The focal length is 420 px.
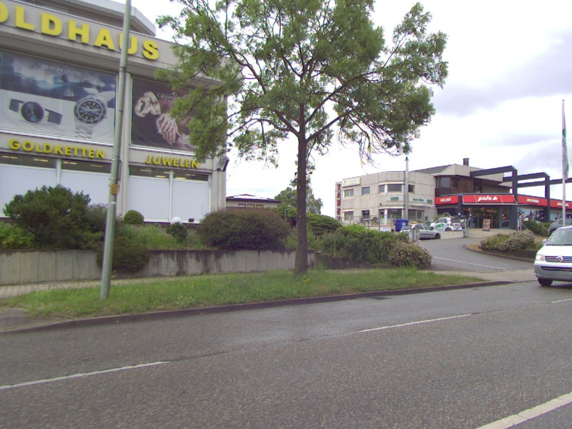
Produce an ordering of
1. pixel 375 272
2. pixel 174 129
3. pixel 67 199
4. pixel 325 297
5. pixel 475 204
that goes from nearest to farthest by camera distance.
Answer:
pixel 325 297, pixel 375 272, pixel 67 199, pixel 174 129, pixel 475 204

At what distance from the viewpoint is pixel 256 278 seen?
11209mm

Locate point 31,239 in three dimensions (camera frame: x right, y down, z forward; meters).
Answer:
(-8.40, 0.80, 14.09)

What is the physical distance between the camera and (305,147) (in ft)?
47.5

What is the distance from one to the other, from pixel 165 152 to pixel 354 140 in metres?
10.9

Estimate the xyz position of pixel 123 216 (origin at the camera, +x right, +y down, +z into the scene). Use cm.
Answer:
(-657, 9, 1722)

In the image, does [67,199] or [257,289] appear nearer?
[257,289]

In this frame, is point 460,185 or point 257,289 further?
point 460,185

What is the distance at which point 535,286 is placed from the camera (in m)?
12.4

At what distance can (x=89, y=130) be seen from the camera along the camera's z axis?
788 inches

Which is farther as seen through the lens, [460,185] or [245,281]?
[460,185]

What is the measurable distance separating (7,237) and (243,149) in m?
8.01

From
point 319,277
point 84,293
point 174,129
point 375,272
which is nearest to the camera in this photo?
point 84,293

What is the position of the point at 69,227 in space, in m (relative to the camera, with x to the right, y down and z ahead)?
(-7.03, 0.41, 13.86)

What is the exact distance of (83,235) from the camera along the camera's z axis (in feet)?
47.7

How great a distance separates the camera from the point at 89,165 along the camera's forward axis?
74.3 ft

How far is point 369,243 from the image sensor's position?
65.3 ft

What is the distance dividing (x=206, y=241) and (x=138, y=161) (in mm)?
6550

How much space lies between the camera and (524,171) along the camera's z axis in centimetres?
5342

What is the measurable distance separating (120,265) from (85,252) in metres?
1.20

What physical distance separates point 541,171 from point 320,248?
44573 millimetres

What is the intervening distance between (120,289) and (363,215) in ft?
121

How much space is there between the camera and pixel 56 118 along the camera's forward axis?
759 inches
